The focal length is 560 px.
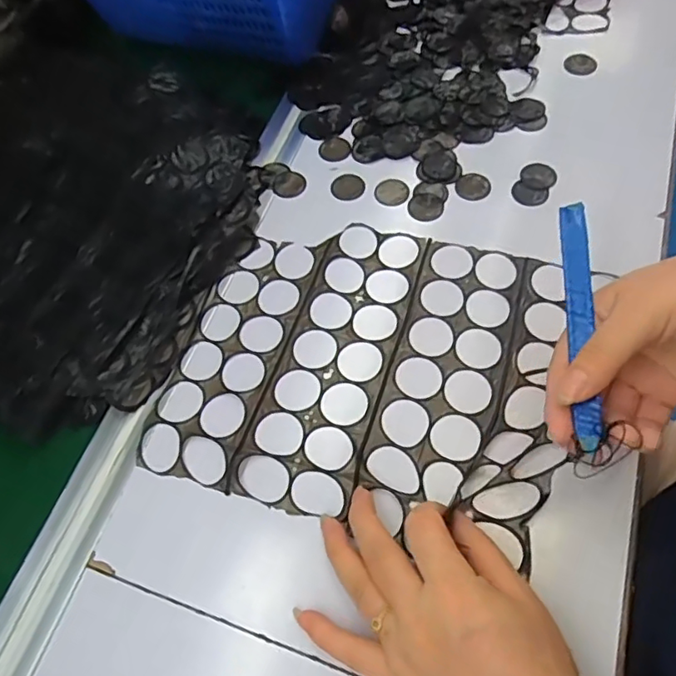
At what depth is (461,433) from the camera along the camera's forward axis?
356mm

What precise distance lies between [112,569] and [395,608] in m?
0.174

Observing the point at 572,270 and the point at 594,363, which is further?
the point at 572,270

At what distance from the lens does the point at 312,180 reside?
468 mm

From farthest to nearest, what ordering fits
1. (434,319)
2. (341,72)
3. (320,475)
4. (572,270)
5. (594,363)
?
(341,72)
(434,319)
(320,475)
(572,270)
(594,363)

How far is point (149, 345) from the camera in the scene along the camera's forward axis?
1.279 feet

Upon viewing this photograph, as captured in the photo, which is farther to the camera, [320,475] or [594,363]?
[320,475]

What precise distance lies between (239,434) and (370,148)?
10.47 inches

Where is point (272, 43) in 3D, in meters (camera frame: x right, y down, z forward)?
(-0.060, -0.270, 0.512)

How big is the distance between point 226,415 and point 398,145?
10.60 inches

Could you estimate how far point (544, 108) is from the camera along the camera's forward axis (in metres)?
0.480

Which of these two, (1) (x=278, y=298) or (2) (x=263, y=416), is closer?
(2) (x=263, y=416)

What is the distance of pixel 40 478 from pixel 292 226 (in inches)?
12.17

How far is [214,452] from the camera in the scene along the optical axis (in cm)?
36.2

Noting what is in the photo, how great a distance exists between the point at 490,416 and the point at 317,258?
0.576 ft

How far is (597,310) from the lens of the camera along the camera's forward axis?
1.000ft

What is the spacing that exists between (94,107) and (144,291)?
0.634 ft

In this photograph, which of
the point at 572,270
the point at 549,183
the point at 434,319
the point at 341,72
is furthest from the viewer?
the point at 341,72

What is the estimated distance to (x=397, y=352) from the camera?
386 mm

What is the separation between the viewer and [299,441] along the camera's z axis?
0.363 meters

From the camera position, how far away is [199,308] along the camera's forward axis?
0.418m

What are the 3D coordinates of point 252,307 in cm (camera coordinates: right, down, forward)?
(-6.3, -2.3, 41.3)

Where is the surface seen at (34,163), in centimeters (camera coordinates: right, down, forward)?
(-24.6, -14.2, 45.3)
